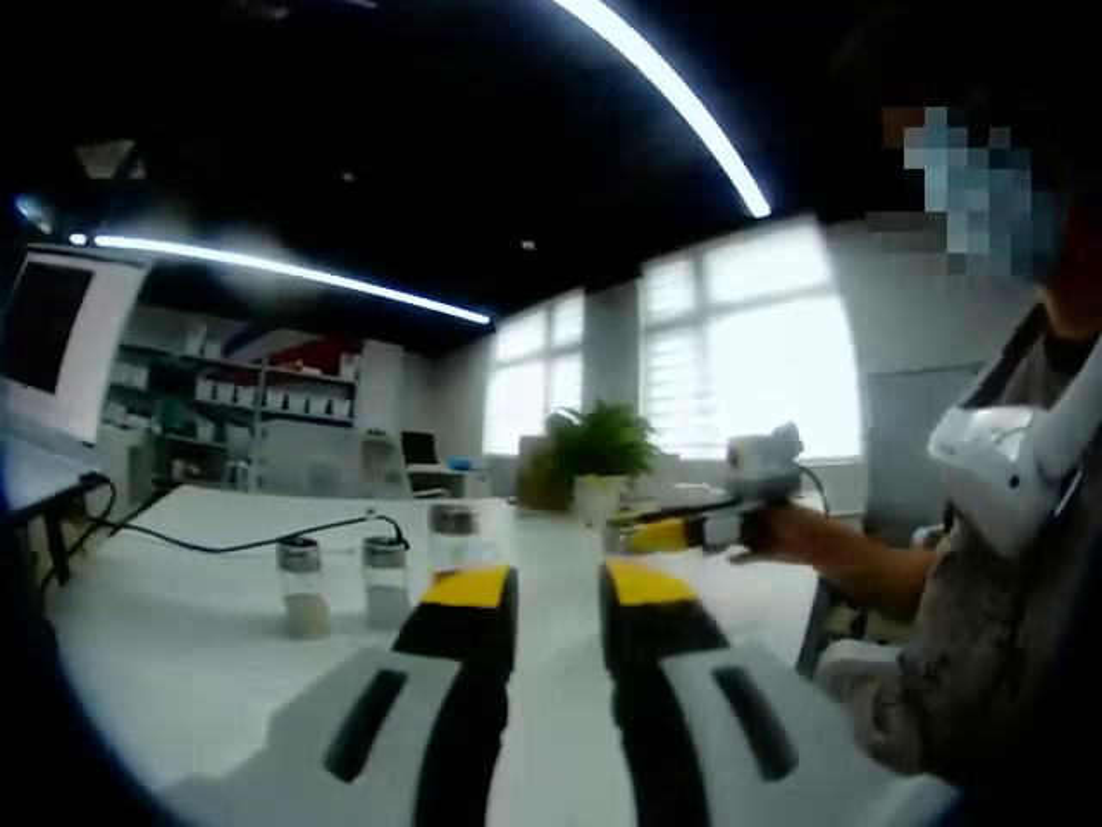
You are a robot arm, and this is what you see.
The physical width of the potted plant comes out to 33.0 cm.
Between the potted plant and the small bottle at (297,552), the one that comes first in depth is the small bottle.
